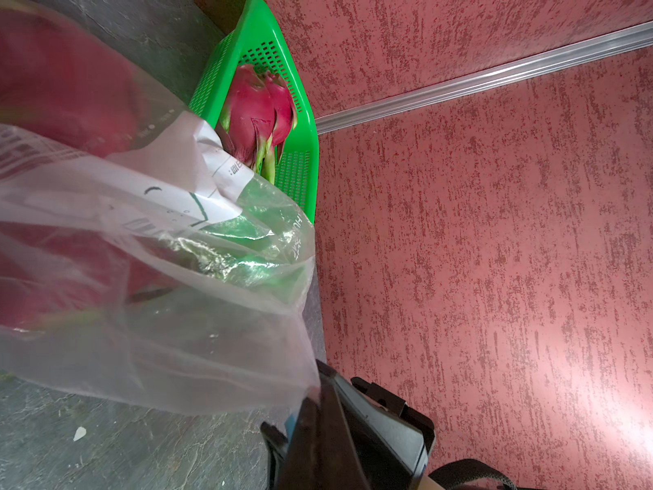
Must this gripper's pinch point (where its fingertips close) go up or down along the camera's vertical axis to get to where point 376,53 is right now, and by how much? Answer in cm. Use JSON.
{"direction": "up", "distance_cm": 41.8}

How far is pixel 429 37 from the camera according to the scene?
53.9cm

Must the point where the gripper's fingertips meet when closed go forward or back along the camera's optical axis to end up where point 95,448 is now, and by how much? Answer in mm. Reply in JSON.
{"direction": "forward", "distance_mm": 130}

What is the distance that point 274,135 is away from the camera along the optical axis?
0.454m

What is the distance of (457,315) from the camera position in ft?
2.393

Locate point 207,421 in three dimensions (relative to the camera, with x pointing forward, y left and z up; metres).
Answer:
(0.343, 0.150, -0.208)

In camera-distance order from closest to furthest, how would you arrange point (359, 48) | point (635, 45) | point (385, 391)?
point (385, 391)
point (359, 48)
point (635, 45)

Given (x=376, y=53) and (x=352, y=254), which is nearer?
(x=376, y=53)

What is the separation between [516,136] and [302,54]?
1.806 feet

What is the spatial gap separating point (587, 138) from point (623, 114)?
7.7cm

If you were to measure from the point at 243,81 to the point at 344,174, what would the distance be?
491 millimetres

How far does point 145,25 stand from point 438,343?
82.3 centimetres

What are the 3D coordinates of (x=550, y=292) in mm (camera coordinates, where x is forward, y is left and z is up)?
(671, -537, -106)

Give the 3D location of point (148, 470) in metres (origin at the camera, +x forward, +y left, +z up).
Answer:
(0.266, 0.174, -0.206)

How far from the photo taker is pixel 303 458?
0.065 metres

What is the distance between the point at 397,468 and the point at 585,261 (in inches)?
29.79

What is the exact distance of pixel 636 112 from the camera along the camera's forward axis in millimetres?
623

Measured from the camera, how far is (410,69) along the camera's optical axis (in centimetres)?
63.1

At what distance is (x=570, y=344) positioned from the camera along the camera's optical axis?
0.660 m

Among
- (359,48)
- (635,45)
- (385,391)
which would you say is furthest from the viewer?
(635,45)

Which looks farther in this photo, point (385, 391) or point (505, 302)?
point (505, 302)

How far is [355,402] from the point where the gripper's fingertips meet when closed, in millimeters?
46

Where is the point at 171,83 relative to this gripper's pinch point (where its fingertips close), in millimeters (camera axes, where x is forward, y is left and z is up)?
(245, 193, 241)

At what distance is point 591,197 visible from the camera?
648 millimetres

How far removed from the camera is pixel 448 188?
2.415ft

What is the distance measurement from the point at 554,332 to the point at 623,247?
0.231 m

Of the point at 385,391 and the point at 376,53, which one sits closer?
the point at 385,391
